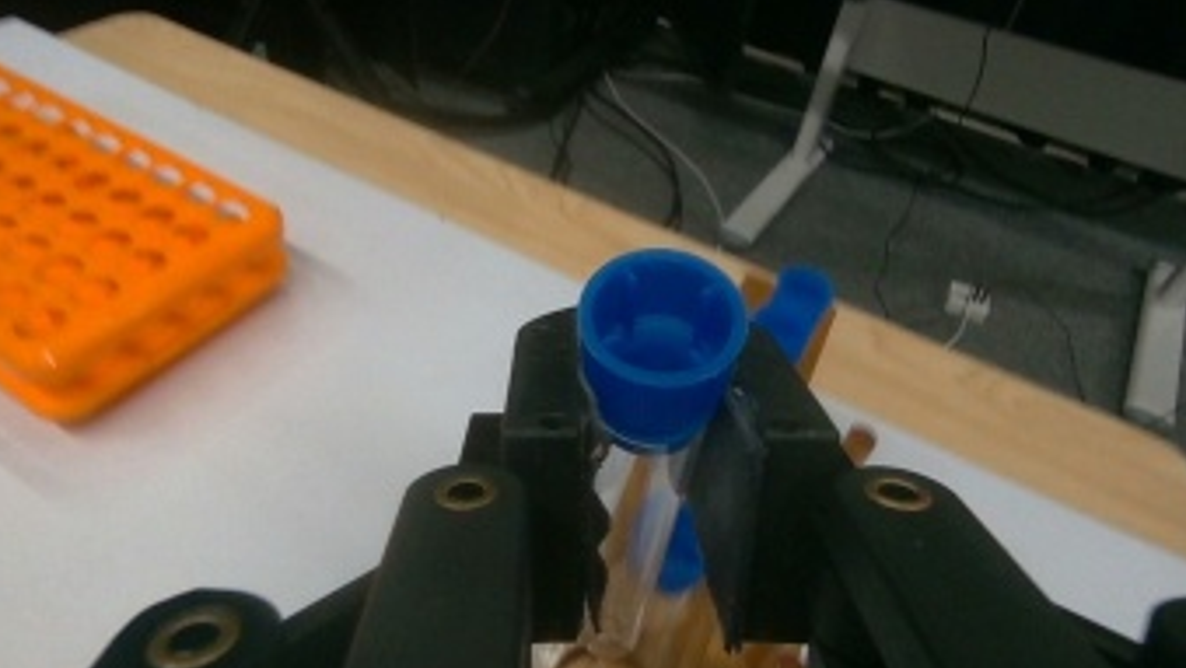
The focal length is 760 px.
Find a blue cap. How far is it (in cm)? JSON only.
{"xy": [662, 320], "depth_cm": 9.2}
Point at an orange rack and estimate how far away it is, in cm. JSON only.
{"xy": [61, 246], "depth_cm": 31.5}
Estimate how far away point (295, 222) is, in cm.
41.7
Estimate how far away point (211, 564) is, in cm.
27.2
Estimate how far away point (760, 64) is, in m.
2.092
